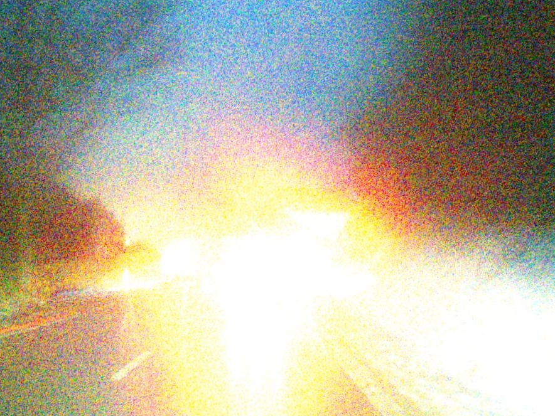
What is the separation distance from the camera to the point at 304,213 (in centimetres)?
7428

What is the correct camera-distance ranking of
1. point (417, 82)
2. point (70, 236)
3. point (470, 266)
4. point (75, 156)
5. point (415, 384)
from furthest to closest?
point (70, 236) → point (75, 156) → point (417, 82) → point (470, 266) → point (415, 384)

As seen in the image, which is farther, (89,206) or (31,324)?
(89,206)

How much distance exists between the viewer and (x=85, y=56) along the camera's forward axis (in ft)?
87.2

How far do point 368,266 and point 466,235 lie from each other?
25.1 meters

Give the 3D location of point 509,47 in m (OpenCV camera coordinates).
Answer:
(5.45, -3.59, 24.28)

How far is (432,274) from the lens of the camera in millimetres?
30157

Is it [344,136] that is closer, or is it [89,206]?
[344,136]

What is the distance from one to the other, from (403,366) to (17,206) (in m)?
19.9

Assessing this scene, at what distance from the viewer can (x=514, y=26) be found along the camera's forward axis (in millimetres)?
21840

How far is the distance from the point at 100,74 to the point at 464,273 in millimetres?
10945

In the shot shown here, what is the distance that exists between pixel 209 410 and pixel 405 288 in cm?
2160

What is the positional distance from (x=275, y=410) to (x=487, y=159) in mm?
26214

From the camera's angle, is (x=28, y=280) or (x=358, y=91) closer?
(x=28, y=280)

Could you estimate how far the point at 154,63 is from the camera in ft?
95.0

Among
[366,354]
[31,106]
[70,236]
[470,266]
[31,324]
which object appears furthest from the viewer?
[70,236]

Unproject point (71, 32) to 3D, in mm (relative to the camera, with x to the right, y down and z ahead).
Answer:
(-5560, -4513, 27384)

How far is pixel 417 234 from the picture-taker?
42.0 meters

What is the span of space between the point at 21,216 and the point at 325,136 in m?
16.2

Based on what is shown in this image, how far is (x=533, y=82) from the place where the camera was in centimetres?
2488

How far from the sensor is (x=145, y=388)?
462 inches

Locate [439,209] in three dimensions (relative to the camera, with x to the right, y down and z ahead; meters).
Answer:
(5.63, 0.06, 35.51)

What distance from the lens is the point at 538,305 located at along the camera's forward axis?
16.0 meters
